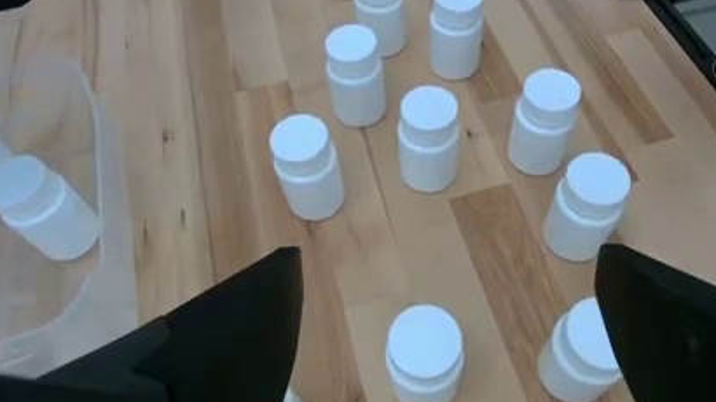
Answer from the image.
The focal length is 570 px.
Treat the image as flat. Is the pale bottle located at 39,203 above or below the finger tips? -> Above.
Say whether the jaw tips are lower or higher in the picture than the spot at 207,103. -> Lower.
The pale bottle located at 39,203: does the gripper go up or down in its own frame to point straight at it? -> Down.
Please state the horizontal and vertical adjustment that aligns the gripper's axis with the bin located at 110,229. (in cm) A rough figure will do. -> 21 centimeters left and 11 centimeters down.
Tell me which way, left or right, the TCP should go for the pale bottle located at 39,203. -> Left.
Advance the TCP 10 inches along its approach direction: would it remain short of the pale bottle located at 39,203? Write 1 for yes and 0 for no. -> 0
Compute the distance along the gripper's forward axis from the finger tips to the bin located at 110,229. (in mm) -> Around 254 millimeters.
